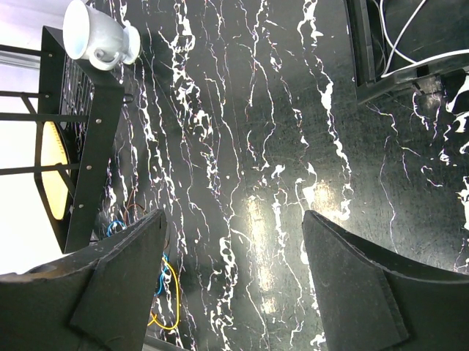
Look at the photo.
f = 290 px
- State the lateral offset of the white cup with respect to the gripper tips. (in cm) Round it. Digits only. Use signs: + is right.
= -21
- What advance is still needed to bring the fingertips level with the white cup (cm)? Round it. Digits only.
= 36
